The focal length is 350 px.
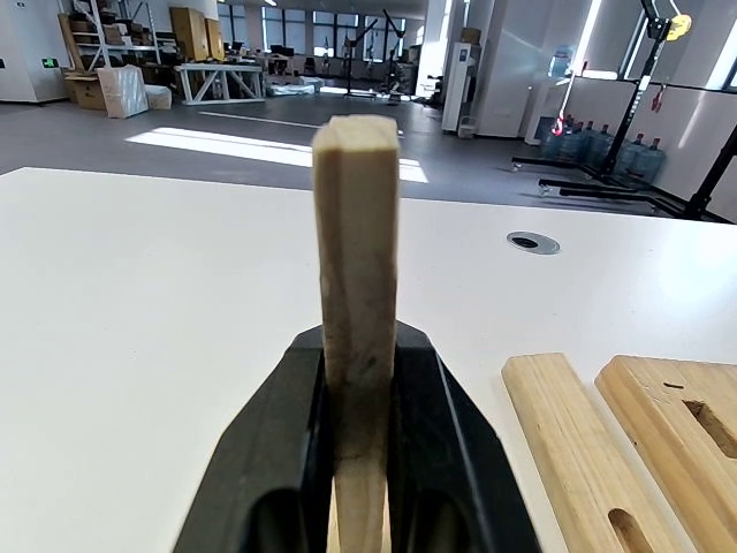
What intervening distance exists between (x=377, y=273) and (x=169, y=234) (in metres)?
0.361

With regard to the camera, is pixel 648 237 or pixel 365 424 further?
pixel 648 237

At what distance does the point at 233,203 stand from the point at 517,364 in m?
0.375

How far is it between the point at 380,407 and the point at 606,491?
0.134 m

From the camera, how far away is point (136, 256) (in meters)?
0.315

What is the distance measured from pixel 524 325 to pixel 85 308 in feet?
1.069

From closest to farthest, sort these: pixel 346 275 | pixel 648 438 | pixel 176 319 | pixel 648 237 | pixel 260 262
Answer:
pixel 346 275
pixel 648 438
pixel 176 319
pixel 260 262
pixel 648 237

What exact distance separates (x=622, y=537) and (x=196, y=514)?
163mm

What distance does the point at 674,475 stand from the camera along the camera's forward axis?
160mm

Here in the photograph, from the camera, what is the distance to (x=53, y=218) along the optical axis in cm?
36.4

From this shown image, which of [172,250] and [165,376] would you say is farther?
[172,250]

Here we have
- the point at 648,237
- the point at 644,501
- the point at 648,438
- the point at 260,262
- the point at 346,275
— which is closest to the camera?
the point at 346,275

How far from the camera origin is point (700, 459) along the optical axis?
154 mm

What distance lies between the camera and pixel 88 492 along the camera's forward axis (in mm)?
151

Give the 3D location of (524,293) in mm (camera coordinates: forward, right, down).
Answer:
(312, 140, -8)

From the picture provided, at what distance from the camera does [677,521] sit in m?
0.154

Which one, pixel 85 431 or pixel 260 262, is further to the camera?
pixel 260 262

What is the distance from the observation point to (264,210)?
0.422 meters

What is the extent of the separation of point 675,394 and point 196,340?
281 mm

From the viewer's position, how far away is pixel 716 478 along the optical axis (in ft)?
0.479

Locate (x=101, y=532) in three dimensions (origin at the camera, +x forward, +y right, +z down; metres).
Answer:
(0.139, -0.107, 0.093)

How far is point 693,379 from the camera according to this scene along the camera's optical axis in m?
0.193

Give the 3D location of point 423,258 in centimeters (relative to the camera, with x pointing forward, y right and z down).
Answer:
(35.0, 5.5, -4.3)
